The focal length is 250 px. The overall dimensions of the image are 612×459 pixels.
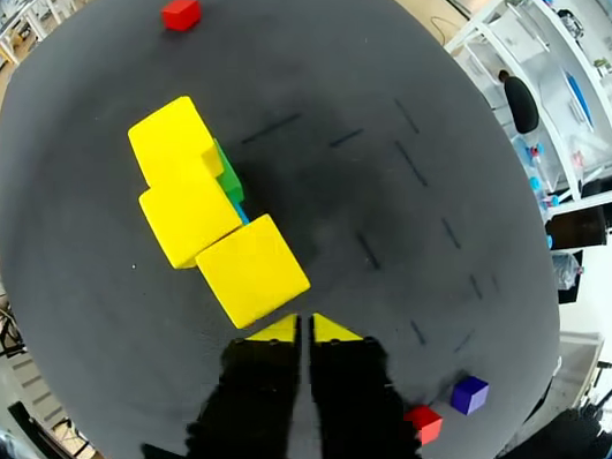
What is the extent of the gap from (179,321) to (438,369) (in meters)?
0.237

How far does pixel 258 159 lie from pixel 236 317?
0.128m

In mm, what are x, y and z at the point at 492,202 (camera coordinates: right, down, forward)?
(216, -31, 220)

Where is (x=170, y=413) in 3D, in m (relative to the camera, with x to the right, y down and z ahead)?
(-0.116, 0.155, 0.137)

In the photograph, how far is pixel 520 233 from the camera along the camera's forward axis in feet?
0.752

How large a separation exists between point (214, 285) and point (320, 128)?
156 mm

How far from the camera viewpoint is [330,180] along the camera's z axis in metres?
0.184

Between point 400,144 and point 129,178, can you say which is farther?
point 400,144

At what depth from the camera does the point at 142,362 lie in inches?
5.48

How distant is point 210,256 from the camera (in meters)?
0.077

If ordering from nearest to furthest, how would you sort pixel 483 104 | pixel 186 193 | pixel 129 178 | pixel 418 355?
1. pixel 186 193
2. pixel 129 178
3. pixel 418 355
4. pixel 483 104

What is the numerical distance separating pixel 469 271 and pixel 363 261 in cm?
12.4

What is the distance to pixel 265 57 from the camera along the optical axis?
0.186 meters

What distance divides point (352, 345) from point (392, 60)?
28.2 cm

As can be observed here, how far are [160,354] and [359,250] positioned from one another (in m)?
0.175

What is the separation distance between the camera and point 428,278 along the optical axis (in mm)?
192

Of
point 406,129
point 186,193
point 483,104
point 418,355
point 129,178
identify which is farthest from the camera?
point 483,104

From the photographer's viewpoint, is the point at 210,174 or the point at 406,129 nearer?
the point at 210,174

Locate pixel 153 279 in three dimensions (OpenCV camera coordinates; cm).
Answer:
(-11.1, 3.7, 15.1)

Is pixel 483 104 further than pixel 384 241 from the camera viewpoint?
Yes

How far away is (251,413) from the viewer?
0.050 meters

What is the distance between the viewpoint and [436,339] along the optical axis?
0.188 metres

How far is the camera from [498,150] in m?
0.235
